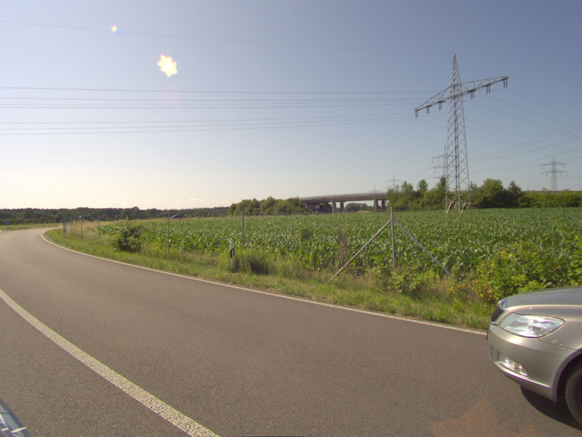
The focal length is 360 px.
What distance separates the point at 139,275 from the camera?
10.6m

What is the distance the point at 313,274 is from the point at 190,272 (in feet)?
13.2

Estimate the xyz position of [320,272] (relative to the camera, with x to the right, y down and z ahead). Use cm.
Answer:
(77, 135, 949)

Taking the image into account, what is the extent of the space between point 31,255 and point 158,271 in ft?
31.6

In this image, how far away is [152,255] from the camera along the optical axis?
1529 cm

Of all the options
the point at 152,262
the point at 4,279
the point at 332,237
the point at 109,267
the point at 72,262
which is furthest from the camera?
the point at 332,237

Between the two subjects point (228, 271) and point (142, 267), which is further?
point (142, 267)

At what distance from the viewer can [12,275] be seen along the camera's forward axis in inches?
409

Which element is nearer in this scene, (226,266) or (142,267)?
(226,266)

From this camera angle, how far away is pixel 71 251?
19635 mm

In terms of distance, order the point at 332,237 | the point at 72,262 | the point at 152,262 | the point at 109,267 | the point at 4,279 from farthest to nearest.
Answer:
1. the point at 332,237
2. the point at 72,262
3. the point at 152,262
4. the point at 109,267
5. the point at 4,279

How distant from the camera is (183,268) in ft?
37.3

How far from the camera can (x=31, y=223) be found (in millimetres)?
62043

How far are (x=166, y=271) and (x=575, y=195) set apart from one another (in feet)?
317

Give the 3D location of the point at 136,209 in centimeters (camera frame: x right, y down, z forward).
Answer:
(-2908, -164, 6727)

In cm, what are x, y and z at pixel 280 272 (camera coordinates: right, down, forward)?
(-30, 146, 1013)

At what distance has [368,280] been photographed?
1114 centimetres

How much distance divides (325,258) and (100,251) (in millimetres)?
12187

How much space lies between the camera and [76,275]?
10508mm

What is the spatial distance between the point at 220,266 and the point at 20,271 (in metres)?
6.56

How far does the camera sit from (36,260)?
49.5ft

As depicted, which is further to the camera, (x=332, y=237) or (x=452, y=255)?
(x=332, y=237)

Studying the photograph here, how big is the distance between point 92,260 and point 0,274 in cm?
413
